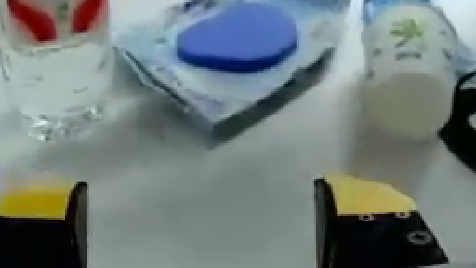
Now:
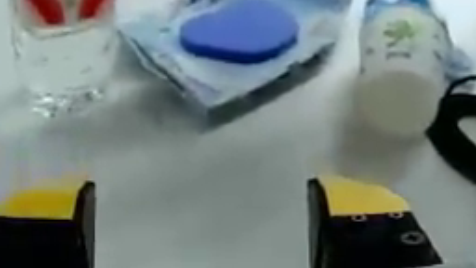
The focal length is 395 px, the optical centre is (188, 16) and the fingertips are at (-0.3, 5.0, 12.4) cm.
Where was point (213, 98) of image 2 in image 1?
[217, 111]
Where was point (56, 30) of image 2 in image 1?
[48, 47]
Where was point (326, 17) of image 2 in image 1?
[326, 19]
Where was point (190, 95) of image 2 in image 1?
[193, 110]
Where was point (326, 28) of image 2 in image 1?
[327, 31]
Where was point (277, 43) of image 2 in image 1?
[278, 49]
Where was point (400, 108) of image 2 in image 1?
[413, 111]
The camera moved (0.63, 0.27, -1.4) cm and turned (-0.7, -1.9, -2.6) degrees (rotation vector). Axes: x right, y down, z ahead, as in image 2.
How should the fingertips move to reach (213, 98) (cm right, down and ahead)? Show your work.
Same point in image 1: (217, 111)
Lens distortion: small
Without the rotation = (217, 111) rotated by (0.7, 1.9, 2.6) degrees = (226, 108)
Shift in x = 226 - 213 = 13 px
Pixels from centre = 226 - 188 = 38 px
Depth = (focal length * move right - pixels from centre * move ahead) / shift = (395 * 0.63 - 38 * (-1.4)) / 13 = (248.85 - (-53.2)) / 13 = 302.05 / 13 = 23.2 cm
Right of the camera = (x - centre x) * depth / focal length = (213 - 188) * 23.2 / 395 = 1.5 cm
Down from the camera = (y - centre y) * depth / focal length = (98 - 16) * 23.2 / 395 = 4.8 cm
Offset = (right, down, depth) - fingertips = (1.5, 4.8, 23.2) - (-0.3, 5.0, 12.4) = (1.8, -0.2, 10.8) cm
Between the fingers? no
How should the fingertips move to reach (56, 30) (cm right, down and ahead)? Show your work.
Same point in image 1: (48, 47)
Lens distortion: small
Without the rotation = (48, 47) rotated by (0.7, 1.9, 2.6) degrees = (62, 36)
Shift in x = 62 - 56 = 6 px, too small to triangulate
Depth by eye ≈ 17.5 cm
Right of the camera ≈ -6.1 cm
Down from the camera ≈ 0.7 cm
Offset = (right, down, depth) - fingertips = (-6.1, 0.7, 17.5) - (-0.3, 5.0, 12.4) = (-5.8, -4.3, 5.1) cm
Between the fingers? no
